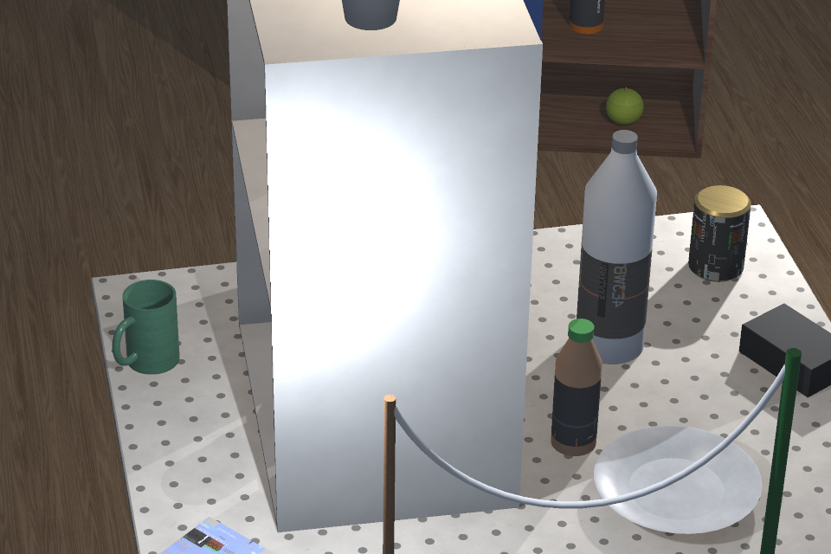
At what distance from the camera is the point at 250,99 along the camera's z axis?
9.276ft

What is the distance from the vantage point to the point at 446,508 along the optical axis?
2.722m

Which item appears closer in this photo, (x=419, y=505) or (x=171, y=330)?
(x=419, y=505)

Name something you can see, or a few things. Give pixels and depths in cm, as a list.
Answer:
- bottle (576, 392): 276.3 cm

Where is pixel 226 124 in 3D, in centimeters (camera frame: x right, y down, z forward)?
(-38.6, -31.2, 479.7)

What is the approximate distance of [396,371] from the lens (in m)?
2.594

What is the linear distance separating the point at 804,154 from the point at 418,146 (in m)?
2.434

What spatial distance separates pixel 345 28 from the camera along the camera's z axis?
2.405 metres

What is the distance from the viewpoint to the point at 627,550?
8.801 feet

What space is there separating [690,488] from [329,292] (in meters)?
0.538

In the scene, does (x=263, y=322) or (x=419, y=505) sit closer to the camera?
(x=419, y=505)

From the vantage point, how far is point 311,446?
8.642ft

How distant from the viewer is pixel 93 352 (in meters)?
4.160

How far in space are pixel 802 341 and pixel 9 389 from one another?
5.396 feet

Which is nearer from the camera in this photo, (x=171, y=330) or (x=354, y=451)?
(x=354, y=451)

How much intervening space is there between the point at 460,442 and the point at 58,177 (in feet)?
6.991

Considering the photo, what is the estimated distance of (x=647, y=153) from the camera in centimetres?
471.7

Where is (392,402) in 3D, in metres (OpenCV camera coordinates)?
(-0.024, 0.128, 2.408)
